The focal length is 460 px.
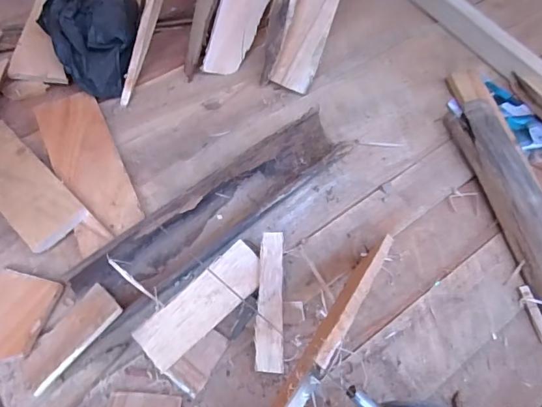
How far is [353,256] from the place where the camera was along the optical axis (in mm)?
647

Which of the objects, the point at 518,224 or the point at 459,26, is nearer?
the point at 518,224

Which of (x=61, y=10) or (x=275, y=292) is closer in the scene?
(x=275, y=292)

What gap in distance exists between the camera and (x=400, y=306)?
612mm

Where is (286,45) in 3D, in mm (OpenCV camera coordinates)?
(27, -266, 778)

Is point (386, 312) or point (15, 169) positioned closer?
point (386, 312)

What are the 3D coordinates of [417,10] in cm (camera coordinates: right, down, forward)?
(30.0, -39.5, 94.7)

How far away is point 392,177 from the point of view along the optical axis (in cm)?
71.7

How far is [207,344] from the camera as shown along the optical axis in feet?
1.864

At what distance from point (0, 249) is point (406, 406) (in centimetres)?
55.9

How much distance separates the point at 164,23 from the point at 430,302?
676 mm

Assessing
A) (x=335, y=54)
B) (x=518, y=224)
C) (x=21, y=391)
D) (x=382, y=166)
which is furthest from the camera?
(x=335, y=54)

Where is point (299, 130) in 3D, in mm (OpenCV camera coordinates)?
(44, -112, 709)

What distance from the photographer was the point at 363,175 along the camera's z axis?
718 millimetres

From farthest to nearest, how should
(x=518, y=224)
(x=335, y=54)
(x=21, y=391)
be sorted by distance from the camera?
(x=335, y=54)
(x=518, y=224)
(x=21, y=391)

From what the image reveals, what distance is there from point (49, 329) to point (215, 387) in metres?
0.224

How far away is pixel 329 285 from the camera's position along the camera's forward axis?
24.43 inches

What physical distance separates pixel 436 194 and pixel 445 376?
0.885 feet

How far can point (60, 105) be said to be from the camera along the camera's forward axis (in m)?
0.742

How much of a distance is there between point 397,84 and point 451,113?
11.0 cm

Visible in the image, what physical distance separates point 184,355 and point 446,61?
70.6 cm

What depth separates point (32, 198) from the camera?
2.098 feet

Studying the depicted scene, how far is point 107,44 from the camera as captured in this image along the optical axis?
2.423ft
